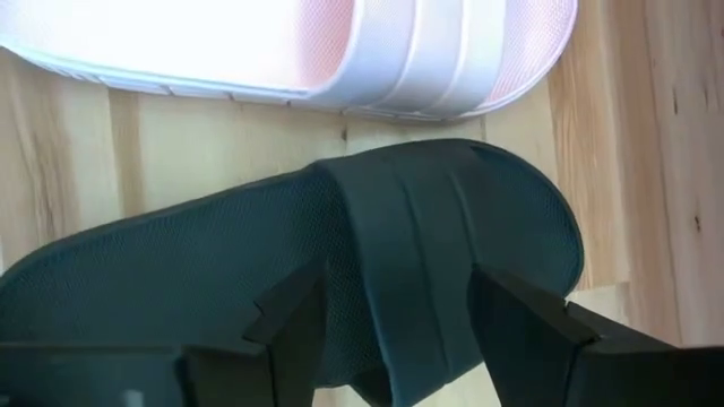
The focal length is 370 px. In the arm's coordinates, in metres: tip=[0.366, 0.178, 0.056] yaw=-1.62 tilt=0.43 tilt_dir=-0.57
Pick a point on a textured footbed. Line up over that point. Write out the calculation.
Textured footbed: at (149, 280)
Going straight down, the gripper lands at: (385, 262)
Gap right in the image: about -0.083 m
Gap up in the image: about -0.009 m
Image right, in the arm's axes = (cos(yaw), sin(yaw)) = (cos(-1.62), sin(-1.62)) = (-0.049, -0.999)
Image up, in the arm's axes = (-sin(yaw), cos(yaw)) = (0.999, -0.049)
Move = gap right * image right + gap up * image up = -0.083 * (-0.049, -0.999) + (-0.009) * (0.999, -0.049) = (-0.005, 0.083) m
Target = tip + move = (0.366, 0.178) + (-0.005, 0.083) = (0.361, 0.261) m
Length of the move = sqrt((-0.005)^2 + 0.083^2) = 0.083 m
Lined up before moving (within 0.02 m)? 0.083 >= 0.02, so no
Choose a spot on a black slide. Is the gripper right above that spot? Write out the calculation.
Black slide: at (405, 210)
Going straight down, the gripper lands at: (385, 262)
Gap right in the image: about 0.009 m
Gap up in the image: about 0.017 m
Image right, in the arm's axes = (cos(yaw), sin(yaw)) = (cos(-1.62), sin(-1.62)) = (-0.049, -0.999)
Image up, in the arm's axes = (-sin(yaw), cos(yaw)) = (0.999, -0.049)
Move = gap right * image right + gap up * image up = 0.009 * (-0.049, -0.999) + 0.017 * (0.999, -0.049) = (0.017, -0.010) m
Target = tip + move = (0.366, 0.178) + (0.017, -0.010) = (0.383, 0.168) m
Length of the move = sqrt(0.017^2 + (-0.010)^2) = 0.01972 m
Lined up (within 0.02 m)? 0.01972 < 0.02, so yes
